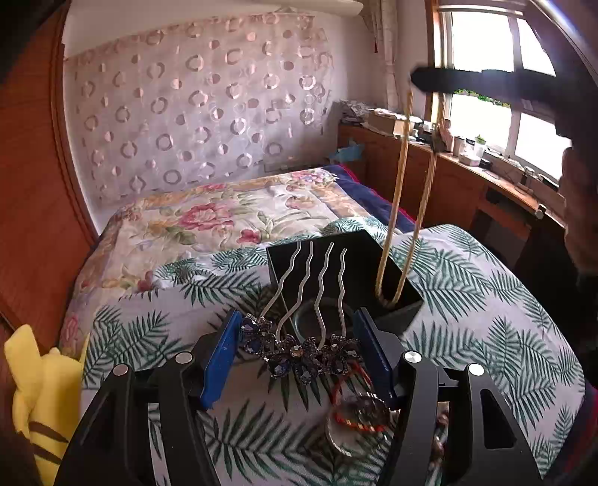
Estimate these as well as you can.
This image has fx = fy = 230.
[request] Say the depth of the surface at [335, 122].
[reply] about 76.8 inches
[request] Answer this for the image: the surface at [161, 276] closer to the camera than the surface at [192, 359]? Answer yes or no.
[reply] no
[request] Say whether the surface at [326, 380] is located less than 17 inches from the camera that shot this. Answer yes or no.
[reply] yes
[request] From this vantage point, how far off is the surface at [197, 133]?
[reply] about 61.4 inches
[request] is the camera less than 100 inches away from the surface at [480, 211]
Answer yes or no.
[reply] yes
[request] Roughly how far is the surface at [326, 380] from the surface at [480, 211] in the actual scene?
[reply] about 53.5 inches
